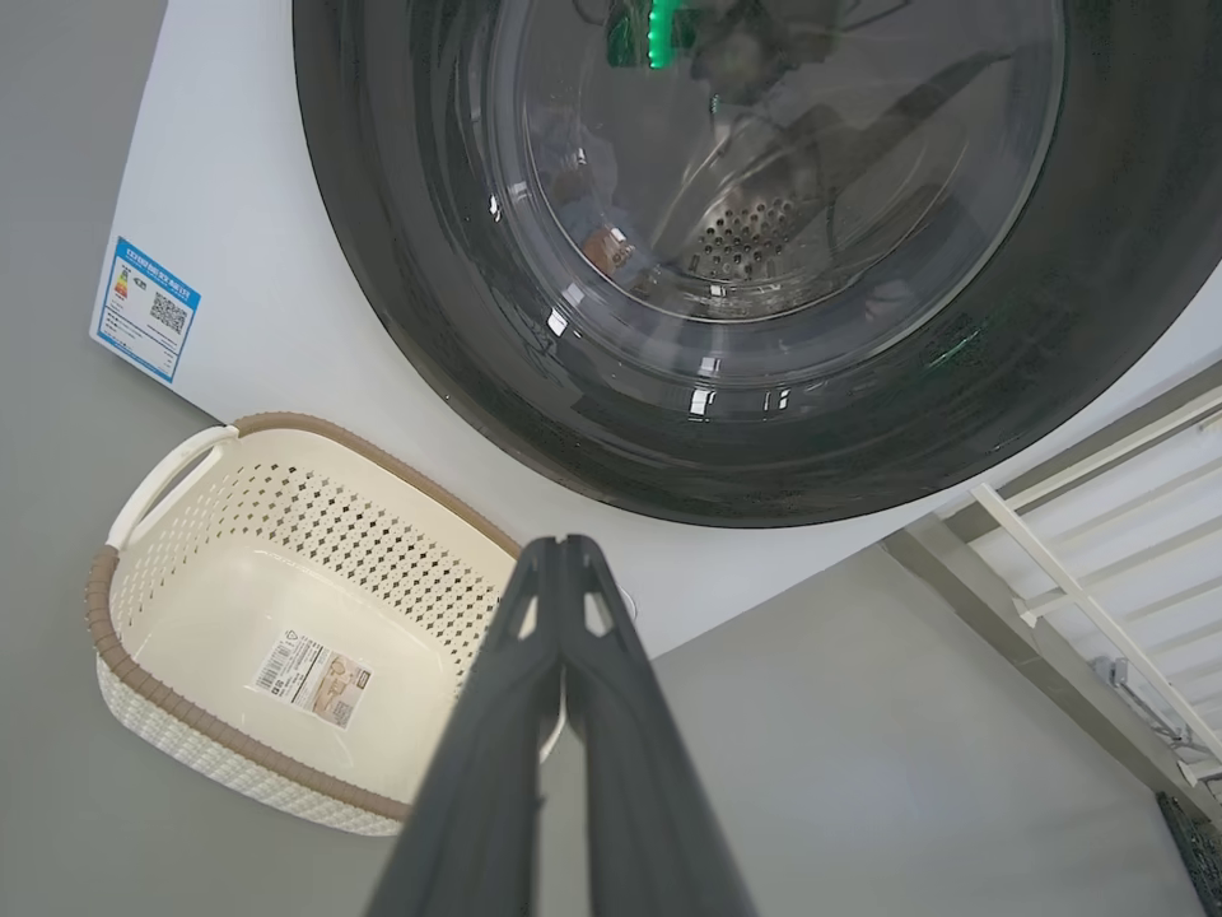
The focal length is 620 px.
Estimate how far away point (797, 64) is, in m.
0.314
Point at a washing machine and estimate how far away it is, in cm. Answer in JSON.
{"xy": [702, 263], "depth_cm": 39.0}
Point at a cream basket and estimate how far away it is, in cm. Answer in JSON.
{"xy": [301, 575], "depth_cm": 51.2}
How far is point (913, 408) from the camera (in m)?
0.358
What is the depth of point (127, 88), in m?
0.664
